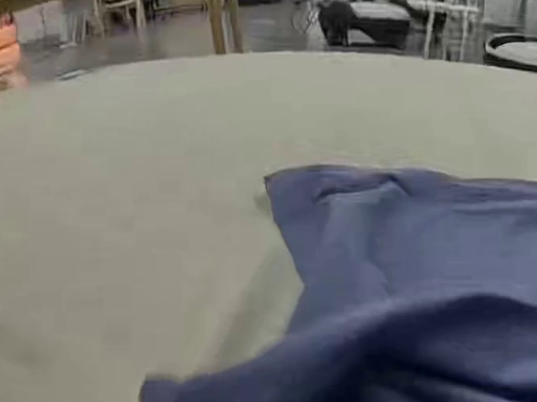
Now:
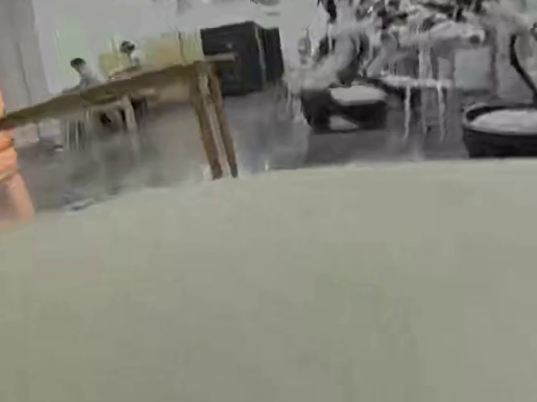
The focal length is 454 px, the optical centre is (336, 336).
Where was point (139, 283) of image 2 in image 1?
[122, 131]
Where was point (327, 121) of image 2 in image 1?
[344, 35]
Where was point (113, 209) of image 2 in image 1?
[108, 76]
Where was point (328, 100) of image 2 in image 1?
[348, 14]
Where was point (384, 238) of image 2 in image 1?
[397, 110]
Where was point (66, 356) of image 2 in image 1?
[28, 194]
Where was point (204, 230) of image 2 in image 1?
[201, 90]
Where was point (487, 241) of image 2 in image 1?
[509, 128]
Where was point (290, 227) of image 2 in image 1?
[295, 93]
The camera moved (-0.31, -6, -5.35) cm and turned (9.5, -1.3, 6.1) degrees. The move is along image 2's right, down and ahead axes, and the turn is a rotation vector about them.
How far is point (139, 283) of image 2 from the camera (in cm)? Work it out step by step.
Match in image 1: (122, 131)
Lens distortion: too large to triangulate
Depth by eye ≈ 51.8 cm
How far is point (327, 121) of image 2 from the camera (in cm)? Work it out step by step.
Match in image 1: (344, 35)
Lens distortion: too large to triangulate
Depth by eye ≈ 337.3 cm
